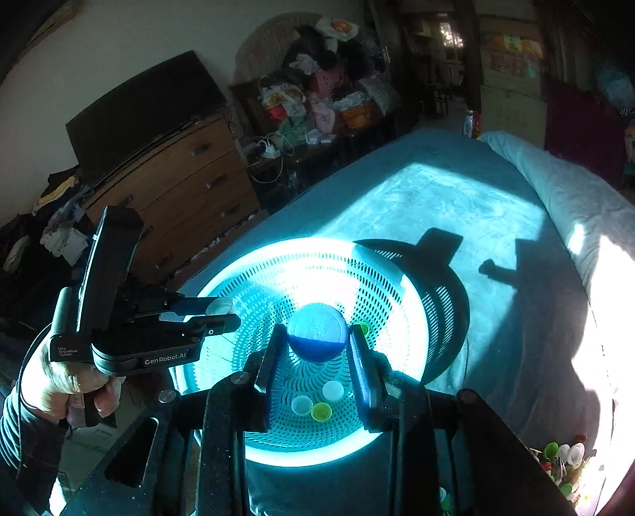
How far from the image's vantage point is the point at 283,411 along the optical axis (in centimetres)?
32.4

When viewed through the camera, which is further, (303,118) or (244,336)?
(303,118)

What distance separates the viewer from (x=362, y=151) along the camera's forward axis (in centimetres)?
153.9

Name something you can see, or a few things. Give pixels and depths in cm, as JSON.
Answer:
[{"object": "round perforated white basket", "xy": [413, 301], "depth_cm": 29.8}, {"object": "wooden dresser", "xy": [178, 179], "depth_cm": 93.8}, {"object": "blue bottle cap", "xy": [317, 332], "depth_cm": 11.1}]

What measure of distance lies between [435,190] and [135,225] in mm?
724

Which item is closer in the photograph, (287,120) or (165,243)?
(165,243)

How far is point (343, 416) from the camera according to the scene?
0.29 m

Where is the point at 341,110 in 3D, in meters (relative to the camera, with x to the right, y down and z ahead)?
(0.167, -1.044, 1.366)

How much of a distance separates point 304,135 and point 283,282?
1248mm

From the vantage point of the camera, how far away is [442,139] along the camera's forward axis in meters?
0.88

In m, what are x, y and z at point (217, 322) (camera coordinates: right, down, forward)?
(-0.089, 0.048, 0.202)

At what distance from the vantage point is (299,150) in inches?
52.47

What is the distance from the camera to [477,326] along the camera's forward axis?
355 mm

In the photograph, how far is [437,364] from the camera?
33.0cm

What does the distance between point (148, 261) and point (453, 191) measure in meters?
1.29

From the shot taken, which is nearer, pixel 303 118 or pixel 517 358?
pixel 517 358

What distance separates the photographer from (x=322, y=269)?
433 mm

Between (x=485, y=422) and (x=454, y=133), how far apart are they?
129.3cm
